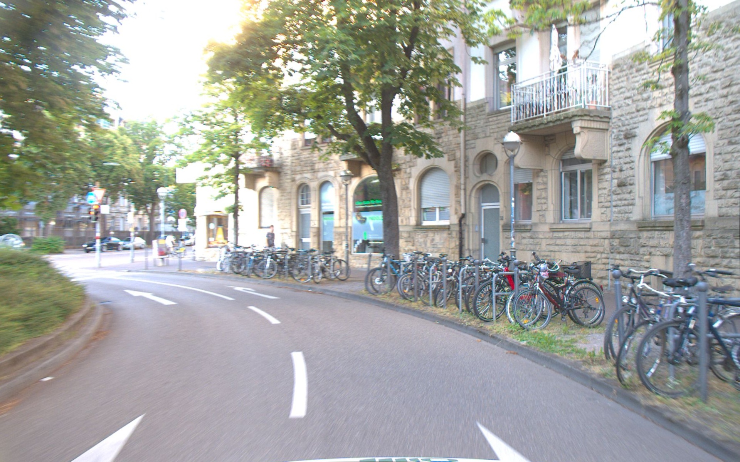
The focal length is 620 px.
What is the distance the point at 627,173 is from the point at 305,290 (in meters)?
9.72

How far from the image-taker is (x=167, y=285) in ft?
67.6

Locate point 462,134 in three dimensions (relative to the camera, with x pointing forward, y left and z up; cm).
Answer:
(2104, -291, 298)

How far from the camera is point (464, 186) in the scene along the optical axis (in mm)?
21032

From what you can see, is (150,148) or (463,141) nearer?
(463,141)

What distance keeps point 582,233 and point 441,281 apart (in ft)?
17.8

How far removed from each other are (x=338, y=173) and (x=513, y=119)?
10212 mm

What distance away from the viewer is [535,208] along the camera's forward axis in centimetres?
1830

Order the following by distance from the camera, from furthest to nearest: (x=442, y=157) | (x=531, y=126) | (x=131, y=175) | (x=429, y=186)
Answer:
(x=131, y=175)
(x=429, y=186)
(x=442, y=157)
(x=531, y=126)

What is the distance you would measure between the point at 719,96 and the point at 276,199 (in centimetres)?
2162

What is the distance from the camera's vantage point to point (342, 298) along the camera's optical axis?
1697cm

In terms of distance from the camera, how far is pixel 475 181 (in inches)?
814

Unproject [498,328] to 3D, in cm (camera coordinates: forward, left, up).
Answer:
(993, -196, -155)

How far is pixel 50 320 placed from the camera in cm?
876

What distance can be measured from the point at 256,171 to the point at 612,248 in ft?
62.2

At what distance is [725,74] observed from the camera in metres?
12.1

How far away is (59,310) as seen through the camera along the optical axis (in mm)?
9385

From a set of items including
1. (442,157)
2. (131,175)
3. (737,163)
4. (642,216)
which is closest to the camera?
(737,163)

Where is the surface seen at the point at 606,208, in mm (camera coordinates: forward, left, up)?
(15848, -5865, 451)

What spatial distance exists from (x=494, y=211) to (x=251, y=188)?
49.2ft

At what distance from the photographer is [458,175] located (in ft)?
70.0

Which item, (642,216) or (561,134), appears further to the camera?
(561,134)

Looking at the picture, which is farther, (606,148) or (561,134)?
(561,134)
